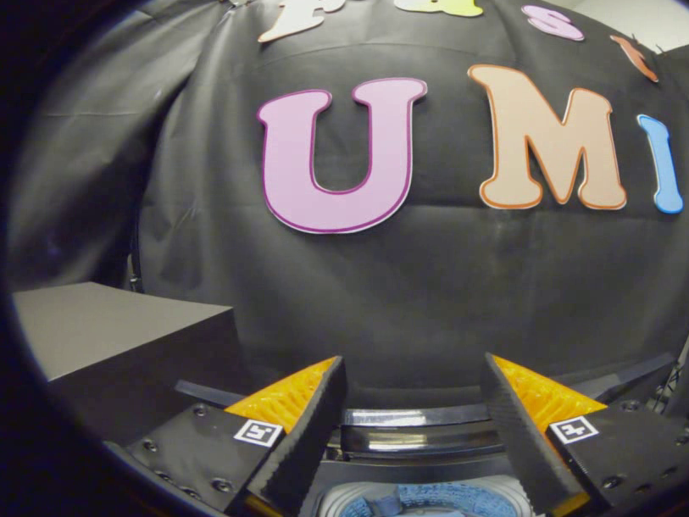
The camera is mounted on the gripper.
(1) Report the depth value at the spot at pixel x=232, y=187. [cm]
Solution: 48.7 cm
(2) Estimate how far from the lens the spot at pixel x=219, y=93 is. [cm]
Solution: 49.1 cm
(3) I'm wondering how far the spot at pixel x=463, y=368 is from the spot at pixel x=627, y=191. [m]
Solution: 0.499 m
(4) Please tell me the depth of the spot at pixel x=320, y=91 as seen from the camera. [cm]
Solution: 42.6 cm
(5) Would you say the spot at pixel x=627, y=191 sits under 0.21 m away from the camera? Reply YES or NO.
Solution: NO
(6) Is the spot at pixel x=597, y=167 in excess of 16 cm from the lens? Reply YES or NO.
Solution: YES
